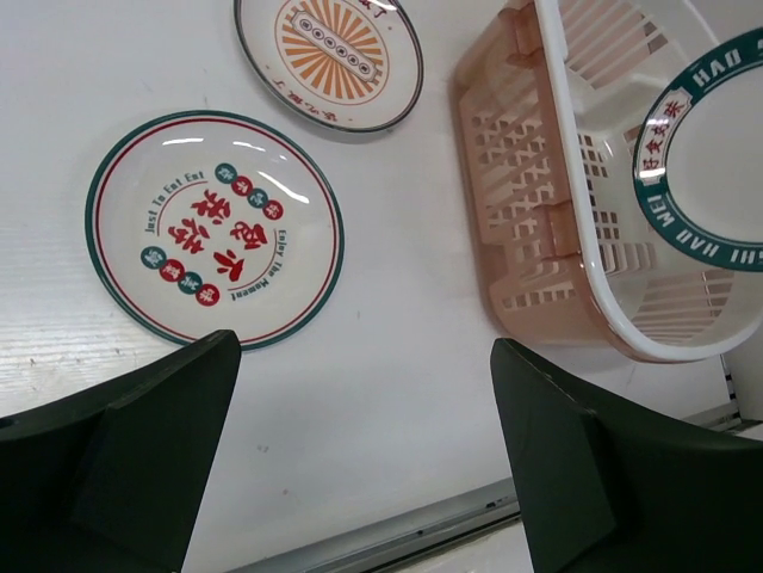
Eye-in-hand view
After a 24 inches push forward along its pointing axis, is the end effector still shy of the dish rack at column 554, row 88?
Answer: Nope.
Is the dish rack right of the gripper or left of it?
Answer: Right.
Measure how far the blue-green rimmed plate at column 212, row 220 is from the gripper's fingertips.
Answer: Around 11.1 inches.
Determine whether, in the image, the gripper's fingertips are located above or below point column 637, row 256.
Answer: Below.
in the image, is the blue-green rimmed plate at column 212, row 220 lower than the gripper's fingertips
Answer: Nope.
